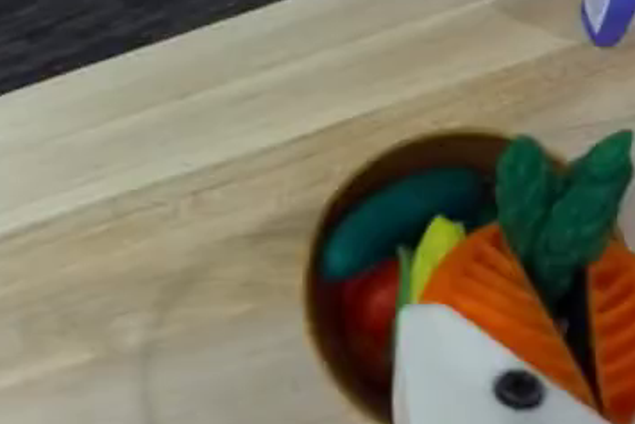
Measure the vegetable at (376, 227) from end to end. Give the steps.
Actual size ≈ 8.8 cm
Opposite edges: (320, 257), (478, 175)
Size in pixels = sqrt((478 - 320)^2 + (257 - 175)^2) = 178 px
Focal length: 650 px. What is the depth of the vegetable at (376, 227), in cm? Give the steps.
Distance = focal length * actual size / size in pixels = 650 * 8.8 / 178 = 32.1 cm
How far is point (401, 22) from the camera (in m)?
0.437
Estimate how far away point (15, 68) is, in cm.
154.3
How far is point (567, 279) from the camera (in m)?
0.159
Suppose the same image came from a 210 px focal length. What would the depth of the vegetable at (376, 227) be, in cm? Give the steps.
Distance = focal length * actual size / size in pixels = 210 * 8.8 / 178 = 10.4 cm
